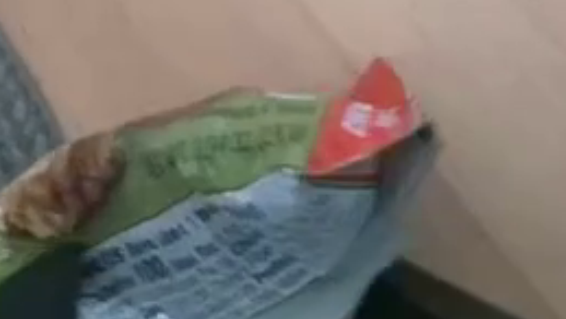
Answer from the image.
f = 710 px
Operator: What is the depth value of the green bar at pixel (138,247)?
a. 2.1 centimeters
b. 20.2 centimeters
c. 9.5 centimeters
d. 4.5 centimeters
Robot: c
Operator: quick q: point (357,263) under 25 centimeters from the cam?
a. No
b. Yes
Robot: b
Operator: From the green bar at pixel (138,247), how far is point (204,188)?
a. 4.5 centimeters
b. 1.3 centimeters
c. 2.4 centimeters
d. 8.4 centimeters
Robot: b
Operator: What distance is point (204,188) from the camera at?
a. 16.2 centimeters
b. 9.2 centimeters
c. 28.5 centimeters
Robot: b
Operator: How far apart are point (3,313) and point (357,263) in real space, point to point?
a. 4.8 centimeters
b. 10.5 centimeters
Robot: a
